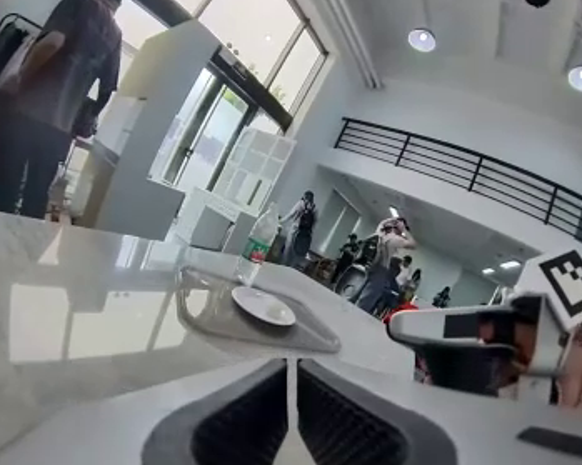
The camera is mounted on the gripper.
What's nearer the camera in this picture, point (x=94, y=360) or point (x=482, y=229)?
Point (x=94, y=360), by the look of it.
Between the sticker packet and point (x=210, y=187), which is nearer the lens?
I don't see any sticker packet in this image.
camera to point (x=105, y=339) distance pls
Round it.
It's roughly 24 cm from the lens.
